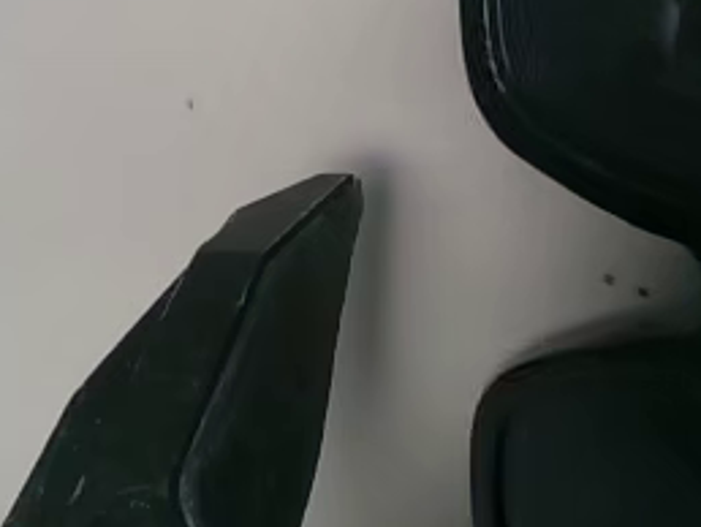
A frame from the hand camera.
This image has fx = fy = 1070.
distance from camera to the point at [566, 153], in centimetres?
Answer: 12.2 cm.
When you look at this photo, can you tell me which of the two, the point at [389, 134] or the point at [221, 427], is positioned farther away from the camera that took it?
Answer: The point at [389, 134].
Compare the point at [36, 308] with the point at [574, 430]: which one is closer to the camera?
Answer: The point at [574, 430].
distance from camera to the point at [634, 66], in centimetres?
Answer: 11.5 cm.
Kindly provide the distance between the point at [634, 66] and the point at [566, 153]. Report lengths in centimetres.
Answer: 1.3 cm.
